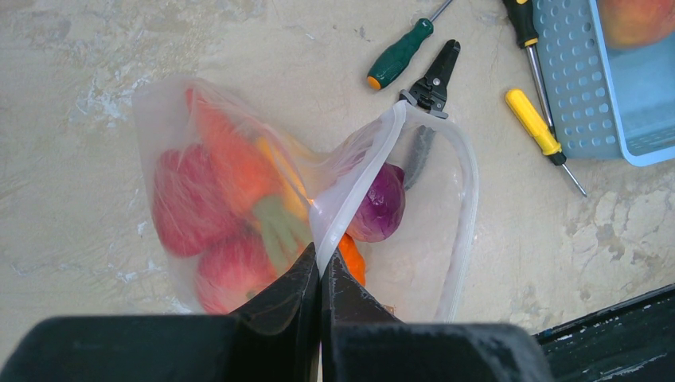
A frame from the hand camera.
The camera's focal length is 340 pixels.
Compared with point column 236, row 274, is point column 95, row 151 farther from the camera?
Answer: yes
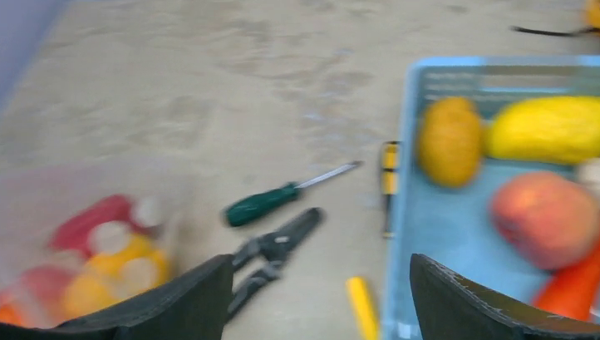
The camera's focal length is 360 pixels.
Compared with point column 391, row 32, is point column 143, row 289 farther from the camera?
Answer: no
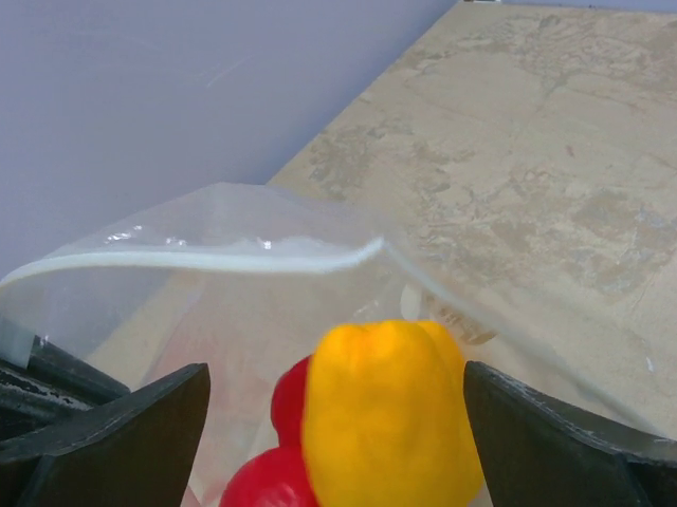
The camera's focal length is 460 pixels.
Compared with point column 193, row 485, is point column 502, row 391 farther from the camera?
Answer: no
